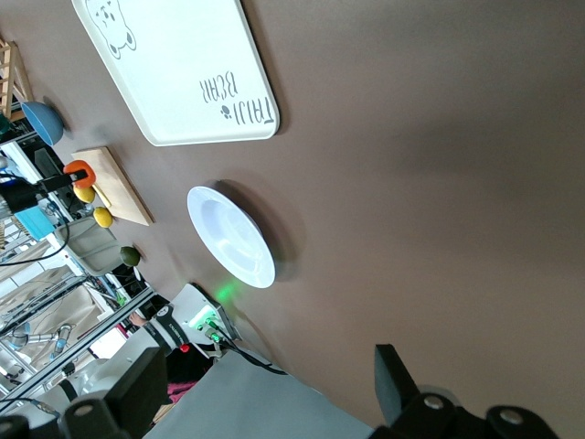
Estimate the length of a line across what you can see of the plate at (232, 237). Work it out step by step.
Real size: about 21.5 cm
Edges: (190, 190), (273, 283)
Size in the image = sqrt((273 - 190)^2 + (283 - 190)^2) = 125 px
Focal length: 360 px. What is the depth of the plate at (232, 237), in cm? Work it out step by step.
Distance = focal length * real size / size in the image = 360 * 21.5 / 125 = 61.9 cm
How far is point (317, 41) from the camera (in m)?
0.33
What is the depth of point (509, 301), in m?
0.35
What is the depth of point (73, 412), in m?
0.10
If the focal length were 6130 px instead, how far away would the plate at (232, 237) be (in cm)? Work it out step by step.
Distance = focal length * real size / size in the image = 6130 * 21.5 / 125 = 1054.4 cm
